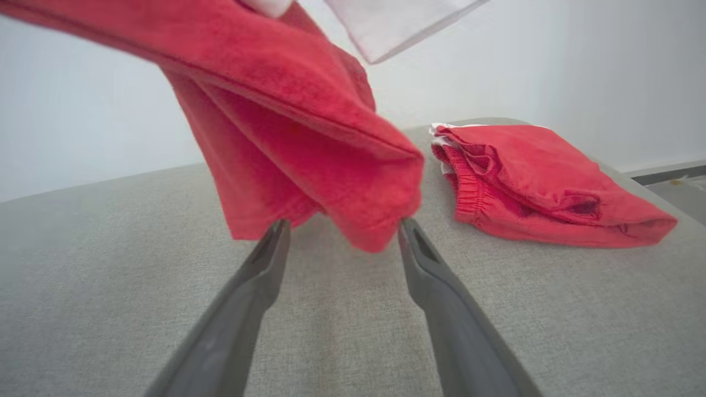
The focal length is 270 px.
Give a pixel on a folded garment, and its distance along the optical axis in mm.
=> (x=540, y=182), 201 mm
Need depth of the point at (x=630, y=232) from the camera.
=> 193 mm.
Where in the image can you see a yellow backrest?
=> Not visible.
What's the depth to the point at (x=609, y=334)?
=> 152 mm.
